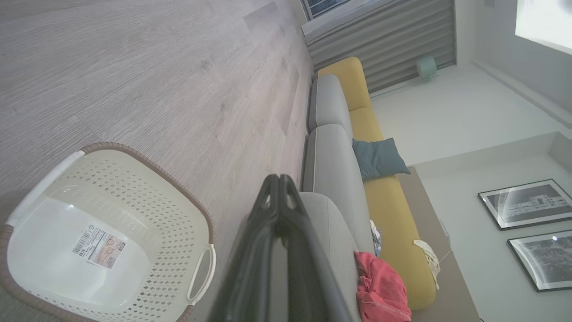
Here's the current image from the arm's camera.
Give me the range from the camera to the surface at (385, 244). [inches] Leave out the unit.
60.7

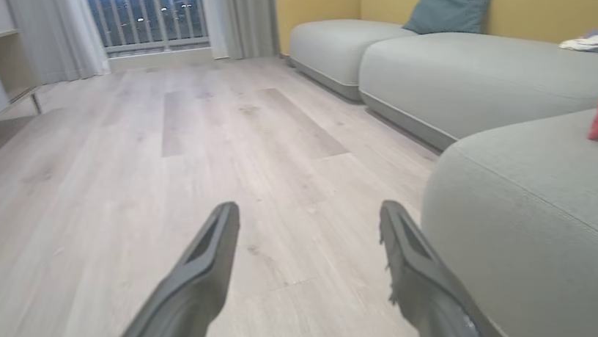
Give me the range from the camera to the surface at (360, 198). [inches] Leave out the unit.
44.3

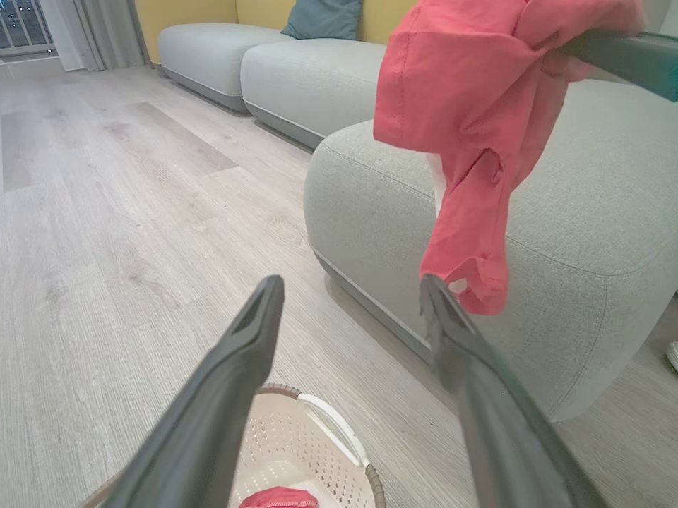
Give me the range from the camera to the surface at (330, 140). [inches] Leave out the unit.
24.0

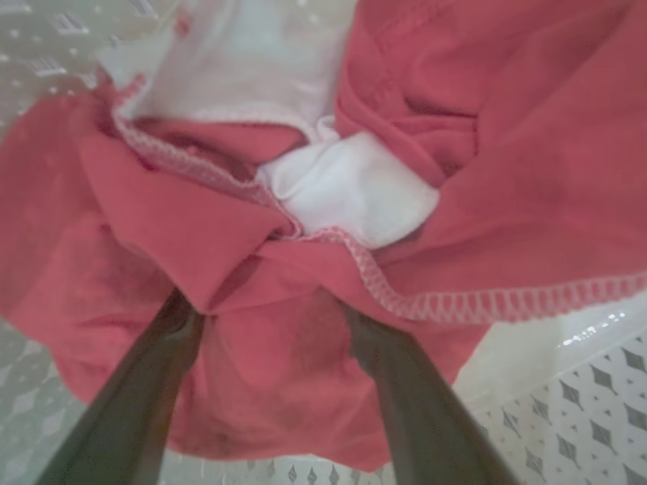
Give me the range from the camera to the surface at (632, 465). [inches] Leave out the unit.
4.6

